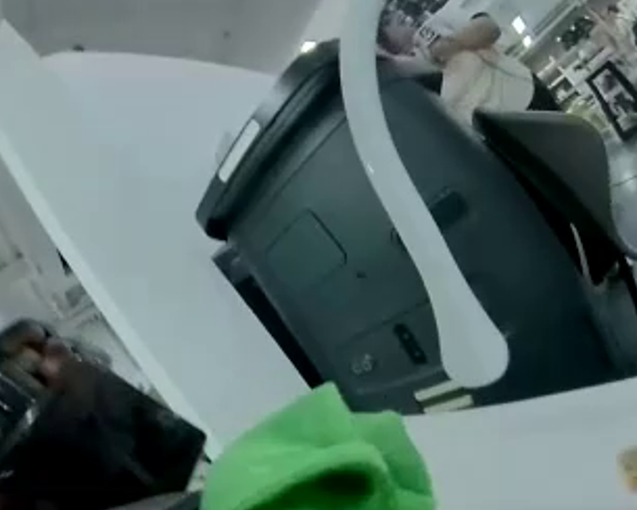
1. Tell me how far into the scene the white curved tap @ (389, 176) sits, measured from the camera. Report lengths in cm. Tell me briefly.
The white curved tap @ (389, 176) is at a depth of 13.4 cm.
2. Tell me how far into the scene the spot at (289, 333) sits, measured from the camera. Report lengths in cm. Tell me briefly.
The spot at (289, 333) is at a depth of 77.9 cm.
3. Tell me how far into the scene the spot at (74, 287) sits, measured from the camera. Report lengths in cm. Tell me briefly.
The spot at (74, 287) is at a depth of 265.0 cm.
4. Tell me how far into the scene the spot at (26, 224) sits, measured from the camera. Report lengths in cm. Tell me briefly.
The spot at (26, 224) is at a depth of 162.8 cm.
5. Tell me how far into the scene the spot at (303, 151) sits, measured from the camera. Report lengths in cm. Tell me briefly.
The spot at (303, 151) is at a depth of 56.8 cm.
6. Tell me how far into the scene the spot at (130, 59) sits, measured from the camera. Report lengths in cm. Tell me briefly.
The spot at (130, 59) is at a depth of 229.7 cm.
